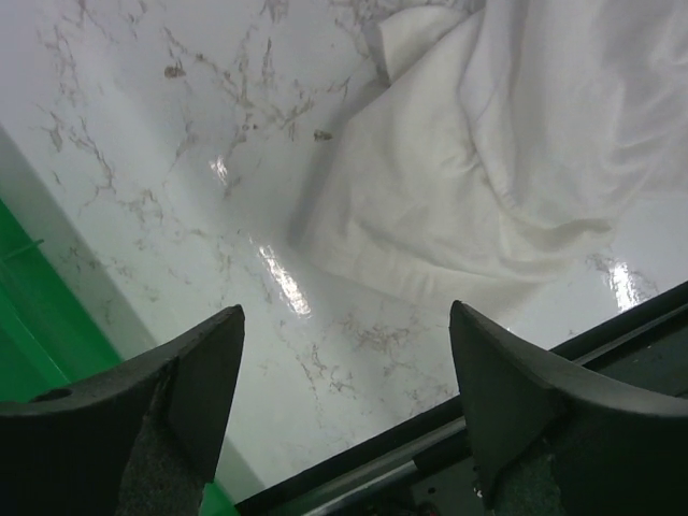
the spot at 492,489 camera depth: 104 mm
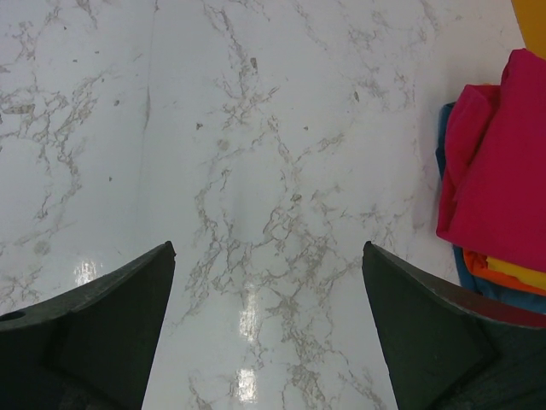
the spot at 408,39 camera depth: 436 mm
